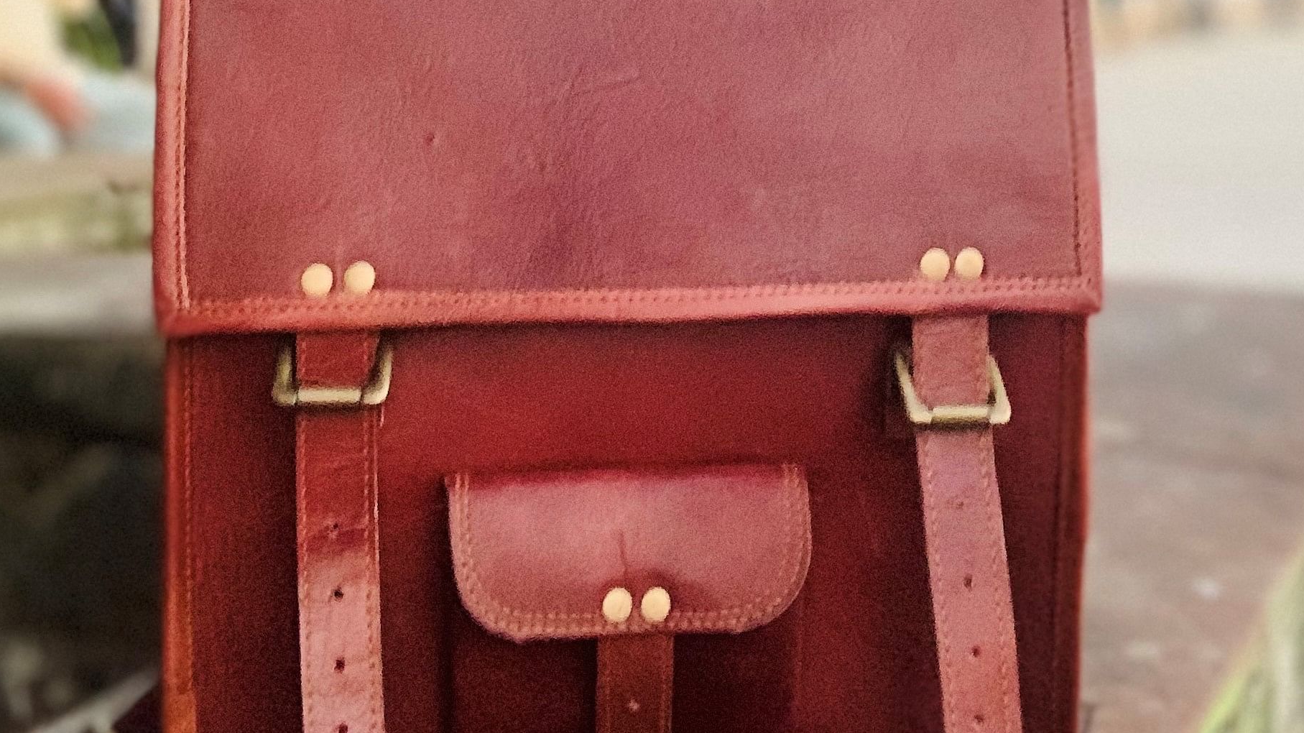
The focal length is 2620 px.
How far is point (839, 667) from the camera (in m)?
0.82
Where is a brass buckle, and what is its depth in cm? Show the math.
Pixel: (953, 410)
Endpoints: (896, 384), (1011, 412)
Apparent span = sqrt((1011 - 896)^2 + (412 - 384)^2) = 118 px
True span: about 3.6 cm
Depth = focal length * true span / apparent span = 2620 * 3.6 / 118 = 79.9 cm
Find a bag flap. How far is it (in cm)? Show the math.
Pixel: (619, 10)
Endpoints: (168, 10), (1084, 10)
Apparent span = 1084 - 168 = 916 px
True span: about 28.2 cm
Depth = focal length * true span / apparent span = 2620 * 28.2 / 916 = 80.7 cm
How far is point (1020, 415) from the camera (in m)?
0.82
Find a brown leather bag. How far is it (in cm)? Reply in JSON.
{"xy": [623, 320], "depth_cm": 79.1}
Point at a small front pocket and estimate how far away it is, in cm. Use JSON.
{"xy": [611, 683], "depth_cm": 79.3}
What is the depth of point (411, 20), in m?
0.80
